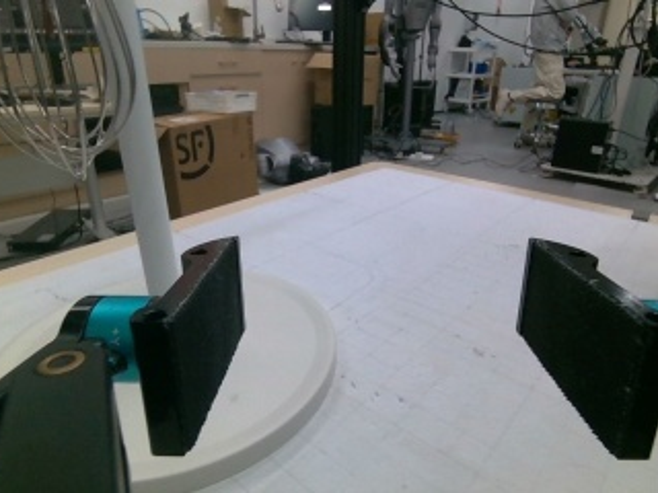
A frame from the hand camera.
If you stretched a string from the point at (x=496, y=305) straight to the point at (x=412, y=459), how long would it be? Answer in a sentence.
Between the point at (x=496, y=305) and the point at (x=412, y=459), the distance is 176mm.

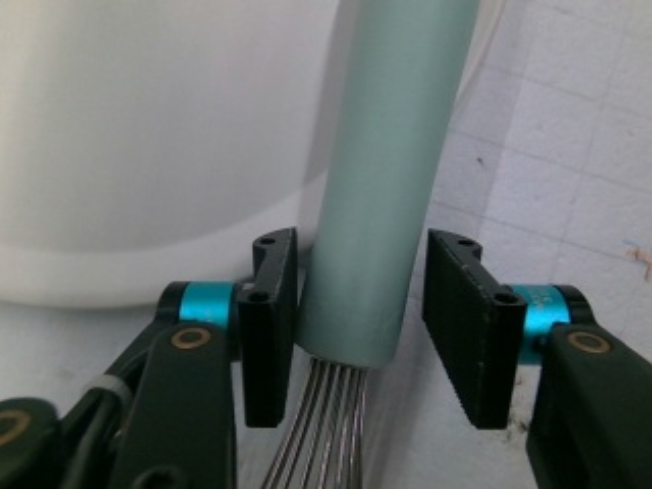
If you stretched a string from the point at (x=13, y=384) straight to the point at (x=100, y=443), how long would it be? Answer in a sentence.
Between the point at (x=13, y=384) and the point at (x=100, y=443), the distance is 86mm.

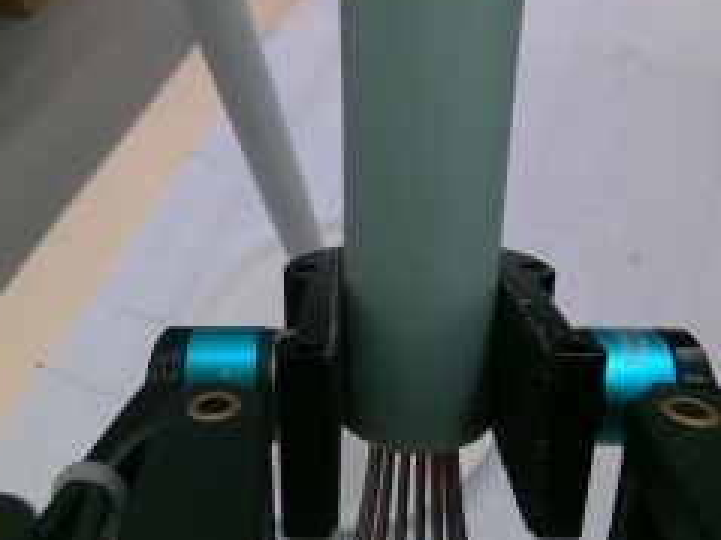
If you stretched a string from the point at (x=577, y=203) straight to the point at (x=176, y=58), how long would it be? Answer in a sentence.
Between the point at (x=577, y=203) and the point at (x=176, y=58), the distance is 1342mm.

